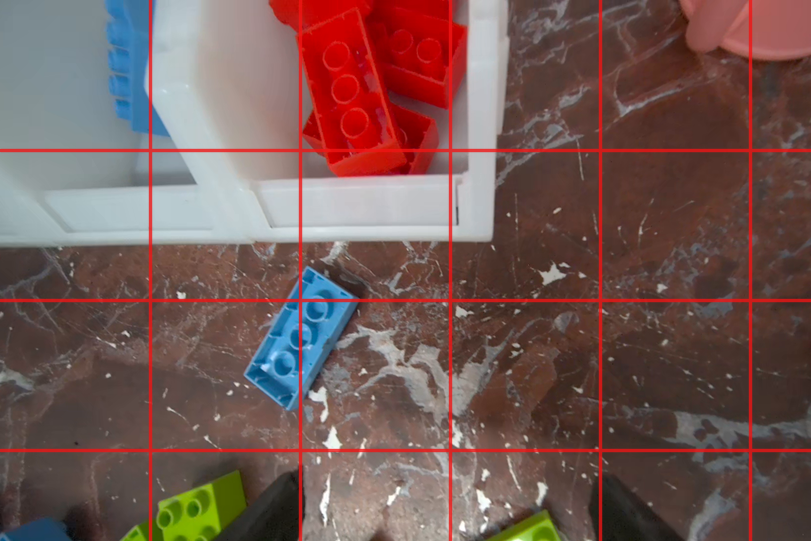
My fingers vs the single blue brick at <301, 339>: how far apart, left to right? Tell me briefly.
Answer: About 7.5 cm to the left.
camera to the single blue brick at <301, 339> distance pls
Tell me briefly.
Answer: It's 18.2 cm away.
